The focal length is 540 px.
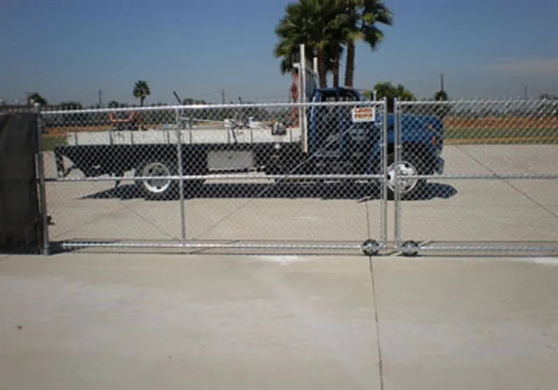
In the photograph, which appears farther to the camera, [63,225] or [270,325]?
[63,225]

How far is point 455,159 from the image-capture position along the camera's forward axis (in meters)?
20.4

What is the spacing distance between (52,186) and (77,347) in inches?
477

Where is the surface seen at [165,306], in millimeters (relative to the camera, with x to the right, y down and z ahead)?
(-1179, 1164, 5648)

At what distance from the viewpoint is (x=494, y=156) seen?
68.8 ft

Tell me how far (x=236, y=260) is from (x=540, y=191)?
8.49 metres

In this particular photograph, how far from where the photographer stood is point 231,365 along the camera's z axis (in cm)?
433

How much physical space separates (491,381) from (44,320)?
163 inches

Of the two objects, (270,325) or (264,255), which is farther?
(264,255)

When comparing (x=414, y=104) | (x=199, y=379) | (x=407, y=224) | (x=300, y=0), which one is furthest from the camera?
(x=300, y=0)

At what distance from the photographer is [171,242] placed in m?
7.68

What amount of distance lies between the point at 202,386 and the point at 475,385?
6.50ft

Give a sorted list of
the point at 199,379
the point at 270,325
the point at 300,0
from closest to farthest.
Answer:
the point at 199,379
the point at 270,325
the point at 300,0

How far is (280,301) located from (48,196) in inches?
410

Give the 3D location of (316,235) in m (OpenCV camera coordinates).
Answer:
(0.59, 0.64, 8.58)

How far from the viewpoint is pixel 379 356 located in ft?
14.4

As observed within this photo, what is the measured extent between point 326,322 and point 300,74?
23.2ft

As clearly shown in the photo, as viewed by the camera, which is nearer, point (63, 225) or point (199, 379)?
point (199, 379)

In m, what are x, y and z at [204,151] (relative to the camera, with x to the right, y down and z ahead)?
(-1.64, -0.96, 11.90)

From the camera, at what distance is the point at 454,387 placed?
388 centimetres

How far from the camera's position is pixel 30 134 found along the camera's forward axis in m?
7.52

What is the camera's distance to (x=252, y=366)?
4.29m

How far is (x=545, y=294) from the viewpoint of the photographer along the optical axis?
18.5 feet
